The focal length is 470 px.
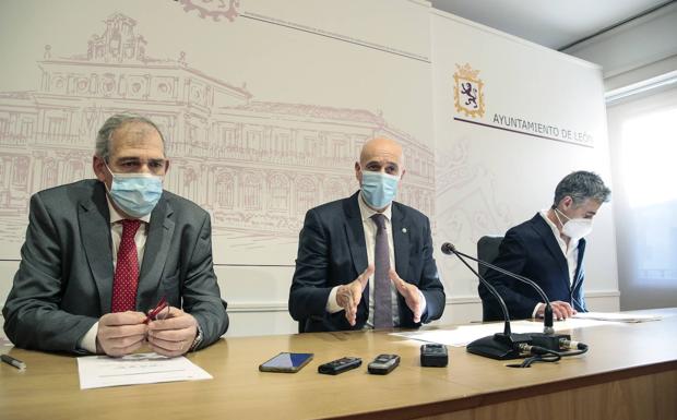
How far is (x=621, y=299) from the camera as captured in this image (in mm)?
4633

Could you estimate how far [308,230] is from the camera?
1.99 m

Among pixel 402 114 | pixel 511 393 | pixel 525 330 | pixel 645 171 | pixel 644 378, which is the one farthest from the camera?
pixel 645 171

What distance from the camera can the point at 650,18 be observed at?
429 centimetres

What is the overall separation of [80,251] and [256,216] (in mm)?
1433

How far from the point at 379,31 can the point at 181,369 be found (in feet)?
9.69

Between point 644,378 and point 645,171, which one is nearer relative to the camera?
point 644,378

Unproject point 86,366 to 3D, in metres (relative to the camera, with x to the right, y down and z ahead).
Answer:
(-0.54, 0.34, 1.01)

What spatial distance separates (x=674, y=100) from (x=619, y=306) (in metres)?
1.99

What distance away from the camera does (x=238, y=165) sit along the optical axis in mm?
2760

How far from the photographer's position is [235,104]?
109 inches

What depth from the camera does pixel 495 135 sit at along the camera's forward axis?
4000 millimetres

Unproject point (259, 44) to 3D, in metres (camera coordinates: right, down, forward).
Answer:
(-0.49, -1.02, 2.90)

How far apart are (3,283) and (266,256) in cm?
130

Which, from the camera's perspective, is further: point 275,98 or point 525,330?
point 275,98

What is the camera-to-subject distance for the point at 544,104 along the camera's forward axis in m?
4.34

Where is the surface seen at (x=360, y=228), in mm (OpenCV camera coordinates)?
(96, 79, 2004)

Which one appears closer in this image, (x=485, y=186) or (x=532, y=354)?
(x=532, y=354)

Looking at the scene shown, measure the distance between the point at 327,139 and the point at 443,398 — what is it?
2422mm

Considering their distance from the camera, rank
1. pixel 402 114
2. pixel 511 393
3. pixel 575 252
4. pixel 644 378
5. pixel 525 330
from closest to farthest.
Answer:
pixel 511 393, pixel 644 378, pixel 525 330, pixel 575 252, pixel 402 114

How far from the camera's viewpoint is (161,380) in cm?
90

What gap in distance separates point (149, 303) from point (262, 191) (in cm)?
144

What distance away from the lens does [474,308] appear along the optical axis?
12.0ft
